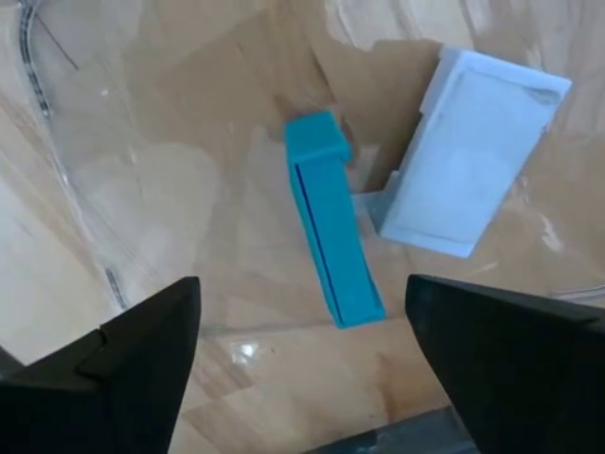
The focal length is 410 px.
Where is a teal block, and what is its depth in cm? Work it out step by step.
Position in the image: (330, 221)
Edge pixels: (302, 226), (354, 215)
Size in the image = √((354 - 302)² + (226 - 215)²) = 53 px
Actual size ≈ 1.5 cm
Depth = focal length · actual size / size in the image = 410 · 1.5 / 53 = 11.6 cm
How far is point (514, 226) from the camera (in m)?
0.16
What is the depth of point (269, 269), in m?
0.17
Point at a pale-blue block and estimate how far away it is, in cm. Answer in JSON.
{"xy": [468, 151], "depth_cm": 12.4}
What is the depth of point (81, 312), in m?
0.18
